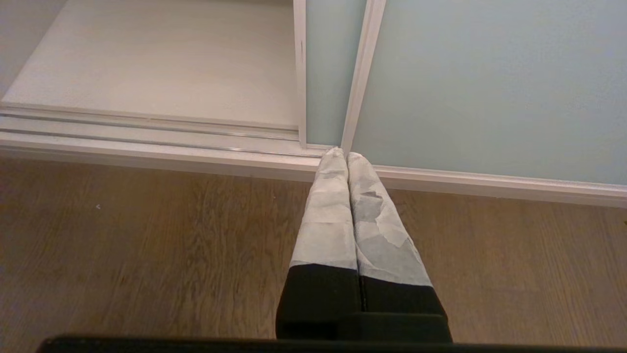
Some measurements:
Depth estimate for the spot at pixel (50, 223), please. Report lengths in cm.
69.0
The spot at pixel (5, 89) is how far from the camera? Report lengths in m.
0.747
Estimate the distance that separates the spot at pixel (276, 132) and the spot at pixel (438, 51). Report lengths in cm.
40.5
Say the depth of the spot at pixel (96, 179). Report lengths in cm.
73.7
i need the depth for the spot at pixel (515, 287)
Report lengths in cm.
66.5
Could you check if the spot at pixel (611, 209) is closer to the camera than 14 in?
no
